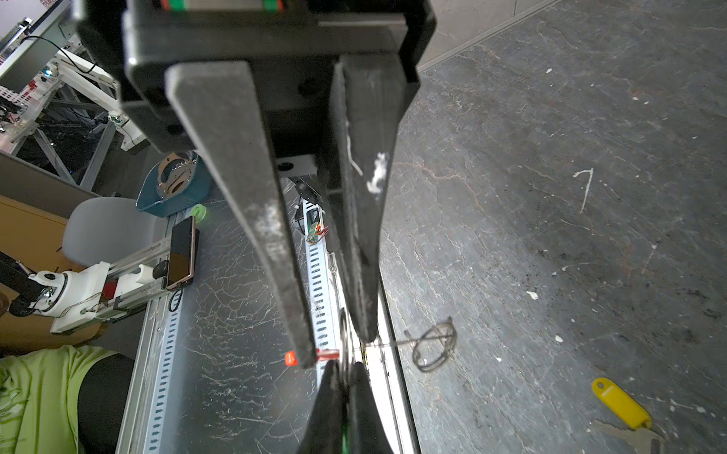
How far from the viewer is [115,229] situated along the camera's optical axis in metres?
0.86

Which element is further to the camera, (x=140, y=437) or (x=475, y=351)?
(x=140, y=437)

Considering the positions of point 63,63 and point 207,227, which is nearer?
point 207,227

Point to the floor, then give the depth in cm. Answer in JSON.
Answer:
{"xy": [551, 197], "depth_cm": 37.2}

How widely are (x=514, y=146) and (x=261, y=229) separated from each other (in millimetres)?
482

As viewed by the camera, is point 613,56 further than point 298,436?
Yes

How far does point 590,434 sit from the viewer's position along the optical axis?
0.27 metres

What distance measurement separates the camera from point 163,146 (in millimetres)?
102

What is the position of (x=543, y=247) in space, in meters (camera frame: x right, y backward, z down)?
(0.270, -0.351, 0.026)

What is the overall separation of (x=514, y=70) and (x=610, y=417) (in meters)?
0.51

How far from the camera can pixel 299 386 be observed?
0.41 metres

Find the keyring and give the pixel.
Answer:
(345, 334)

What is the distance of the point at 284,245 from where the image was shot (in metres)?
0.07

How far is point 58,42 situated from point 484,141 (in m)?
1.00

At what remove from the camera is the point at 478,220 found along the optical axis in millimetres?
400

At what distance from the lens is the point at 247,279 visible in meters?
0.54

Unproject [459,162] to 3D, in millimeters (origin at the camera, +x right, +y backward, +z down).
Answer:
(198, -452, -108)

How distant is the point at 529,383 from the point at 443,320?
0.369ft

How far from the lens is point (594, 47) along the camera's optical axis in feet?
1.43
